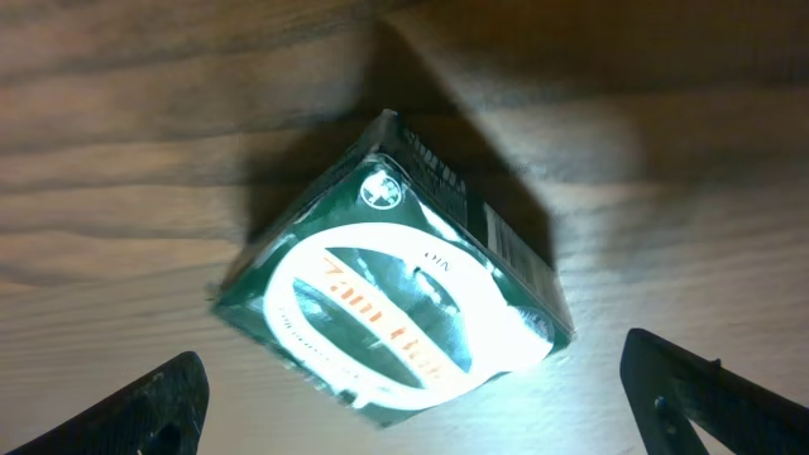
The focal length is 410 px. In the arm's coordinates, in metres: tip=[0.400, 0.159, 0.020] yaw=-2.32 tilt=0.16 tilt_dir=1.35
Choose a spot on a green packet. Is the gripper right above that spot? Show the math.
Green packet: at (392, 288)
Where the gripper would land: (402, 361)
Offset right in the picture: about -0.003 m
Offset up in the picture: about 0.022 m
Picture right, in the arm's axes = (cos(yaw), sin(yaw)) = (cos(-2.32), sin(-2.32)) = (-0.681, -0.732)
Picture up, in the arm's axes = (-sin(yaw), cos(yaw)) = (0.732, -0.681)
Move = offset right * picture right + offset up * picture up = -0.003 * (-0.681, -0.732) + 0.022 * (0.732, -0.681) = (0.018, -0.013) m
Target = tip + move = (0.400, 0.159) + (0.018, -0.013) = (0.418, 0.146) m
Distance to move = sqrt(0.018^2 + (-0.013)^2) = 0.022 m
Lined up (within 0.02 m)? 0.022 >= 0.02, so no
